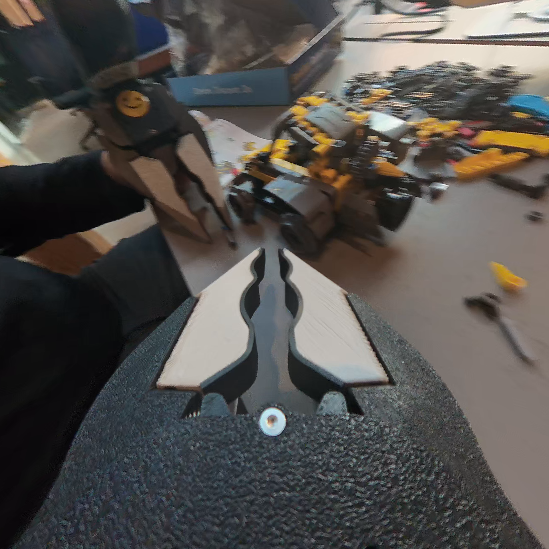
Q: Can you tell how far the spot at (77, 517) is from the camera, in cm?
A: 3.9 centimeters
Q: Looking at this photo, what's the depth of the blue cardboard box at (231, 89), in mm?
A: 444 millimeters
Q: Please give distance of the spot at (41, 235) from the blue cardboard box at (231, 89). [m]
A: 0.418 meters
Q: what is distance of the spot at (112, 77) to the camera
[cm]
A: 19.9 centimeters
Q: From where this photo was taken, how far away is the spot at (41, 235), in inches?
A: 14.3 inches
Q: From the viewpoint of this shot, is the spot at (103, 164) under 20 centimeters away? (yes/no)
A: no
